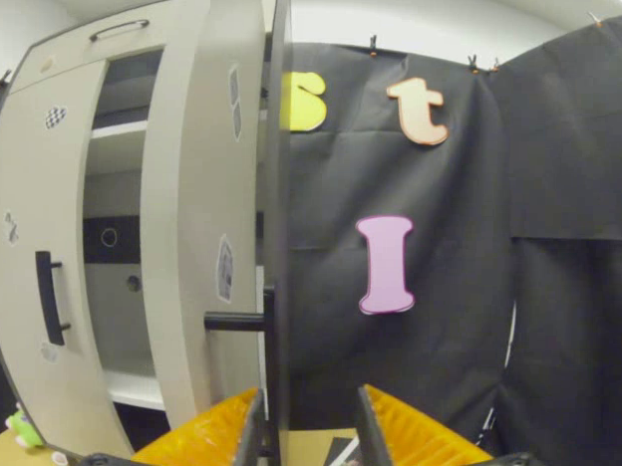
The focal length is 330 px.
For point (123, 186) and point (114, 397), whose distance to the camera is larger?
[A] point (123, 186)
[B] point (114, 397)
Answer: [A]
Quick one: point (108, 123) nearer the lens than point (483, 397)?
[A] No
[B] Yes
Answer: [B]
Along the viewing direction, how far away is point (543, 134)?
[A] 506 millimetres
[B] 757 millimetres
[C] 1132 millimetres
Answer: [B]
For the log: distance between point (40, 217) and point (483, 397)?
[A] 324 millimetres
[B] 1424 millimetres
[C] 155 millimetres
[D] 679 millimetres
Answer: [B]
